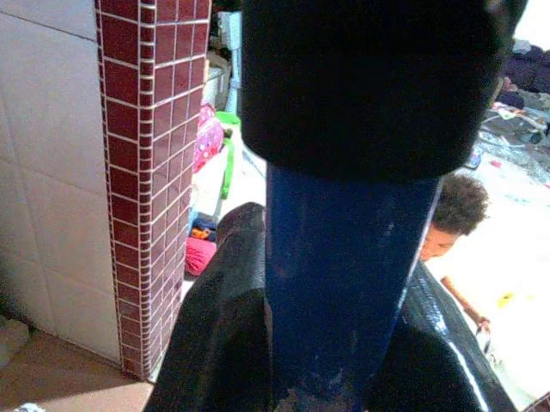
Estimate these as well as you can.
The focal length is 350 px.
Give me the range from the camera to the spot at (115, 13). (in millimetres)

approx. 389 mm

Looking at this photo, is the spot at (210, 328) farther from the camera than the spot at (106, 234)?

no

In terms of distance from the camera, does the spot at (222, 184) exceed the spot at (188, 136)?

yes

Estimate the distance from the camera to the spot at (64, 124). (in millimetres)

approx. 504 mm

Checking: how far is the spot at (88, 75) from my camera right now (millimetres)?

approx. 450 mm

